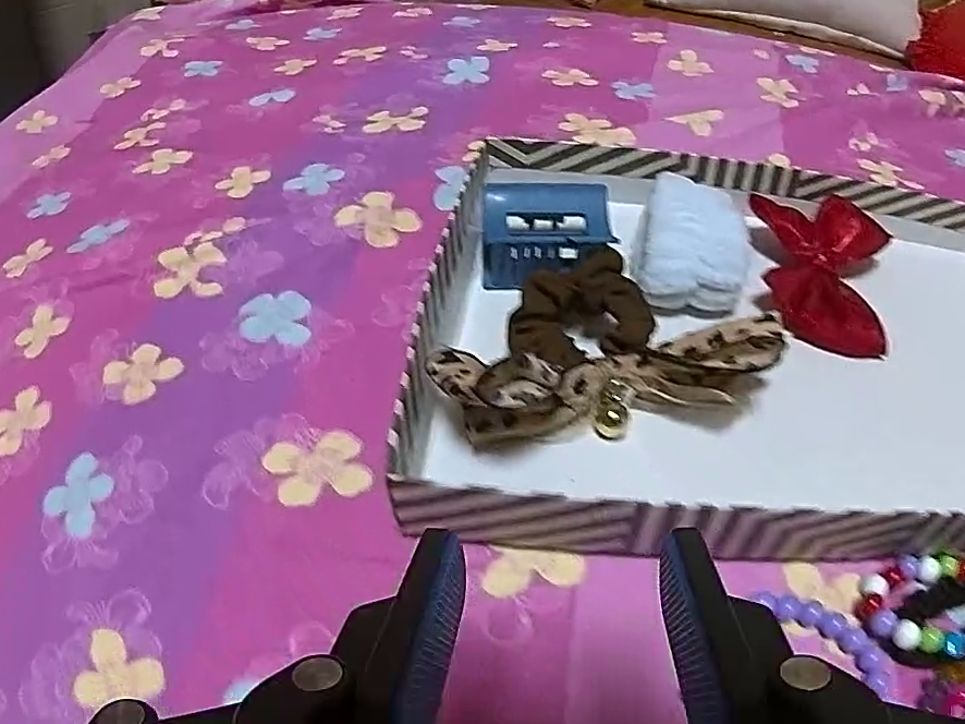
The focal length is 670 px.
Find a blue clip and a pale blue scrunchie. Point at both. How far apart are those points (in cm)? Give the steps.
Blue clip: at (537, 249), depth ≈ 30.4 cm
Pale blue scrunchie: at (696, 252), depth ≈ 29.4 cm
Difference in the image plane ≈ 7.2 cm
Depth difference = 30.4 - 29.4 = 1.0 cm
Distance = sqrt(difference in the image plane^2 + depth difference^2) = sqrt(7.2^2 + 1.0^2) = 7.3 cm
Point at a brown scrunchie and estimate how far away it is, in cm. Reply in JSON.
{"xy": [582, 314], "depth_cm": 27.4}
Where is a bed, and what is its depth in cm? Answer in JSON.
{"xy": [150, 252], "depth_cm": 32.9}
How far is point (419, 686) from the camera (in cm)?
8.4
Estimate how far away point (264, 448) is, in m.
0.250
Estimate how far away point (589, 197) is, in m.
0.328
